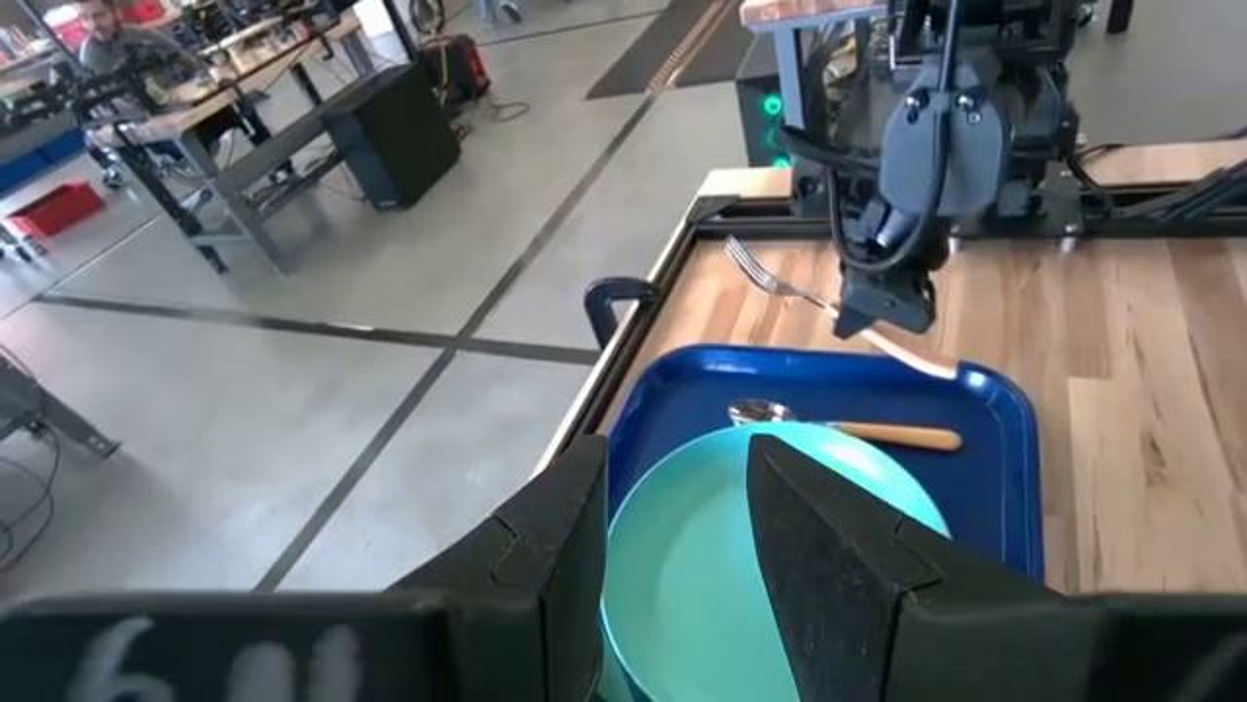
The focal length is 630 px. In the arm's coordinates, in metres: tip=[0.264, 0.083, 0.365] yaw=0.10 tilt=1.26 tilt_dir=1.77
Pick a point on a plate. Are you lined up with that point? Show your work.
Plate: pixel (686, 607)
Where the gripper would land if lowered vertically: below the picture
Offset right in the picture ≈ -0.071 m
Offset up in the picture ≈ 0.182 m
Picture right, in the arm's axes = (cos(yaw), sin(yaw)) = (cos(0.10), sin(0.10)) = (0.995, 0.100)
Picture up, in the arm's axes = (-sin(yaw), cos(yaw)) = (-0.100, 0.995)
Move = offset right × picture right + offset up × picture up = -0.071 × (0.995, 0.100) + 0.182 × (-0.100, 0.995) = (-0.089, 0.174) m
Goal = tip + move = (0.264, 0.083) + (-0.089, 0.174) = (0.175, 0.257) m
Length of the move = √((-0.089)² + 0.174²) = 0.195 m
Lined up (within 0.02 m)? 0.195 ≥ 0.02, so no
